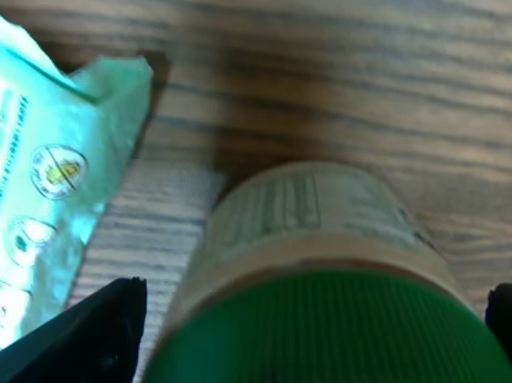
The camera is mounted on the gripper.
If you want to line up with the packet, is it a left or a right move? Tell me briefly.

The packet is positioned to the gripper's left.

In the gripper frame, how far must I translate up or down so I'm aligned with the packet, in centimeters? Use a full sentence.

In the end effector frame, the vertical misalignment between the approach axis and the packet is 3.3 cm up.

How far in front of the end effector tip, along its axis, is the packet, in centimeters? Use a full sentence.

The forward distance from the fingertips along the approach axis to the packet is 1.5 cm.

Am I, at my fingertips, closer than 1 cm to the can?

Nope.

